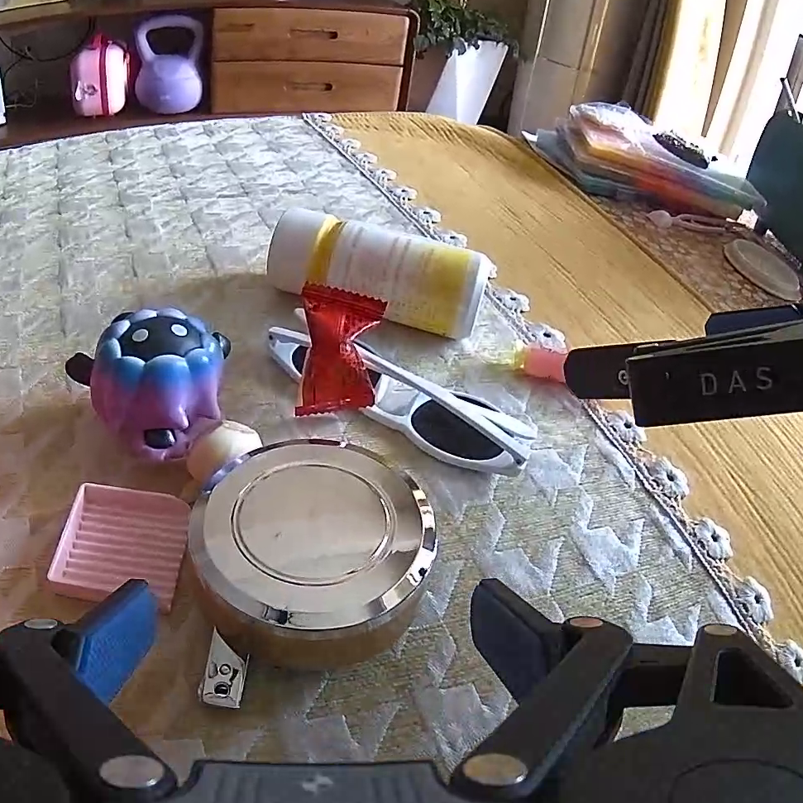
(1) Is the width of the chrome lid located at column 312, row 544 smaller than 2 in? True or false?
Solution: false
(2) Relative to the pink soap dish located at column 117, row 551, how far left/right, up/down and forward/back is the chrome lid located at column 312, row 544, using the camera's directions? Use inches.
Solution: 2.6 in right; 0.3 in up; 1.0 in back
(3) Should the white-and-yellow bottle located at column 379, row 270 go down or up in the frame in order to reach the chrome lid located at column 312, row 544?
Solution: down
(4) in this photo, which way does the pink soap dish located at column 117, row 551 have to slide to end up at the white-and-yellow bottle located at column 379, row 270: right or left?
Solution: right
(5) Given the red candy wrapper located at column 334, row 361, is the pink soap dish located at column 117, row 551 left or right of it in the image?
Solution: left
